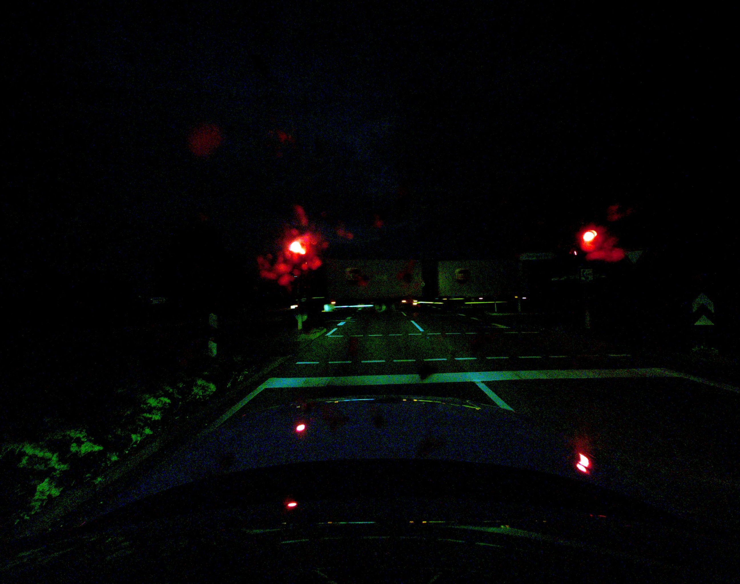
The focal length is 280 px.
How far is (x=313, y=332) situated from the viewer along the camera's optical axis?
10.0m

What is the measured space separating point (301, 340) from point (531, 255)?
15.5 m

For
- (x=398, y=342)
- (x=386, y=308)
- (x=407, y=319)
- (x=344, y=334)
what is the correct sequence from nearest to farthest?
(x=398, y=342) < (x=344, y=334) < (x=407, y=319) < (x=386, y=308)

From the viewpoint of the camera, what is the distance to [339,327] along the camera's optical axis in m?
12.5

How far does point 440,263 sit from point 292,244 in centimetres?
1411

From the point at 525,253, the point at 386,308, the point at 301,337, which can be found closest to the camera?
the point at 301,337

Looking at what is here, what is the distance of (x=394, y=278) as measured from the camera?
20881mm

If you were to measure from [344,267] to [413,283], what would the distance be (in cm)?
552

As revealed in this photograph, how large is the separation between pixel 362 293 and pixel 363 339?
1124 centimetres

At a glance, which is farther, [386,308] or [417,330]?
[386,308]

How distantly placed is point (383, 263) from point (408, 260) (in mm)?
2055

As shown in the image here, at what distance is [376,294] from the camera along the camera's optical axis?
20429mm

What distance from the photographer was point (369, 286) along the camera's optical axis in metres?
20.3

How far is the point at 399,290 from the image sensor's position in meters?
21.0

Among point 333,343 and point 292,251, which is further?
point 292,251

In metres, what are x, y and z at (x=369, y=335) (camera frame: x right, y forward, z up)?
(-0.19, 9.77, -1.57)

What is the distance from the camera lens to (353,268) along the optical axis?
20.0 metres

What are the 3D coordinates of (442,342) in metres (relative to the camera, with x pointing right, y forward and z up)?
(2.00, 8.17, -1.52)

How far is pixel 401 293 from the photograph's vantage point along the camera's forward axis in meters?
21.0

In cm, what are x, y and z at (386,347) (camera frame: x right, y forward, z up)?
(31, 762, -155)

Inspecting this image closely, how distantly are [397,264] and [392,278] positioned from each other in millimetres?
1143

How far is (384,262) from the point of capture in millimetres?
20724

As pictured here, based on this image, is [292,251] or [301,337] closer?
[301,337]
